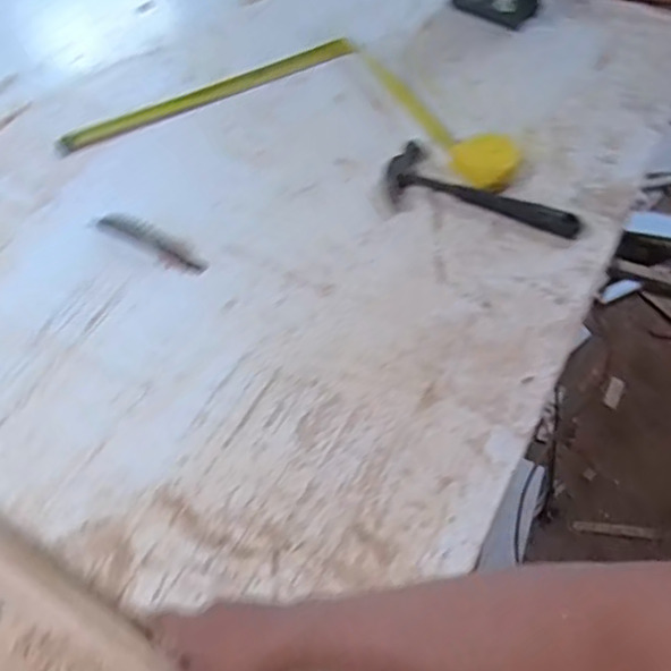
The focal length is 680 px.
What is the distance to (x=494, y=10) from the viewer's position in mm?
1051

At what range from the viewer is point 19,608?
575mm

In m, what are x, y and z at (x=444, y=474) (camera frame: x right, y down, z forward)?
(0.106, 0.135, 0.657)

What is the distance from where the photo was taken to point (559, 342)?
0.72 meters

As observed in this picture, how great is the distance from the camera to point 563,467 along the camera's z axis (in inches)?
58.77

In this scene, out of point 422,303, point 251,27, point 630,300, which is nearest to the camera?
point 422,303

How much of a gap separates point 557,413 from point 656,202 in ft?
2.42

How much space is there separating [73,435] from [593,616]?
0.54 meters

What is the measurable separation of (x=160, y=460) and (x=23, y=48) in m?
0.75

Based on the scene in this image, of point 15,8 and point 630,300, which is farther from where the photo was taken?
point 630,300

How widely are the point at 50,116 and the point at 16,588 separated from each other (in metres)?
0.67

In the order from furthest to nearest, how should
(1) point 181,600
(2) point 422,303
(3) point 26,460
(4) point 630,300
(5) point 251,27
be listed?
1. (4) point 630,300
2. (5) point 251,27
3. (2) point 422,303
4. (3) point 26,460
5. (1) point 181,600

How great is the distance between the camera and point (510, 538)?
1.31 metres

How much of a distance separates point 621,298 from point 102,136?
4.200 ft

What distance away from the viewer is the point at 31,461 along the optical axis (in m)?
0.67

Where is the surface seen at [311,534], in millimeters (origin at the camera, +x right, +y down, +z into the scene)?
(-22, 183, 622)

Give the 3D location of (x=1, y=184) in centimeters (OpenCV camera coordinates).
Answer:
(-43.7, -19.8, 88.8)

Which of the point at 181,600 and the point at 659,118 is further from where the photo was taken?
the point at 659,118

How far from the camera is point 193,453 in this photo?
2.199ft

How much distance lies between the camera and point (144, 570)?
611 millimetres

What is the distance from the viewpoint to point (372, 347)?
73.5cm

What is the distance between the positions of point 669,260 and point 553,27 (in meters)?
0.92

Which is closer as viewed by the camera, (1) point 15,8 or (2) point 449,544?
(2) point 449,544
